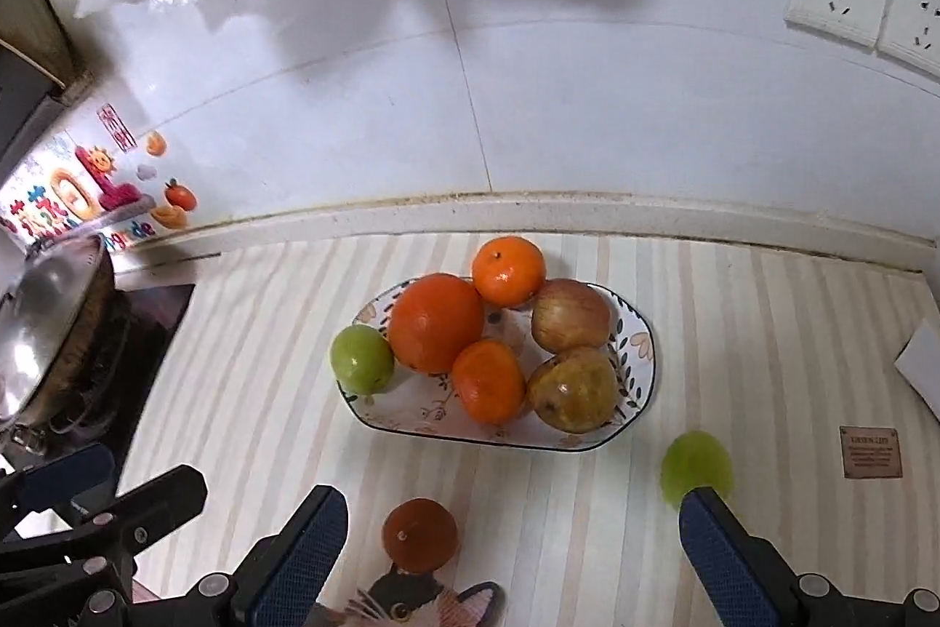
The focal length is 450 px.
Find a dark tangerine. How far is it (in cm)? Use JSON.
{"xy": [419, 534], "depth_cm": 28.9}
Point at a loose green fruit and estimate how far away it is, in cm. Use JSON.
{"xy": [695, 468], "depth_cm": 29.2}
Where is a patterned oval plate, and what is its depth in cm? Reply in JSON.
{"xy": [635, 383], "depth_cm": 35.7}
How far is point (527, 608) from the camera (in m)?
0.30
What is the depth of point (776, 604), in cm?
6.4
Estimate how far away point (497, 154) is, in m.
0.41
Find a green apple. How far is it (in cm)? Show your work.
Pixel: (363, 359)
Edges: (346, 327), (376, 393)
Size in the image = √((376 - 346)² + (393 - 327)²) = 72 px
Real size ≈ 6.2 cm
Depth = focal length · real size / size in the image = 450 · 6.2 / 72 = 38.8 cm
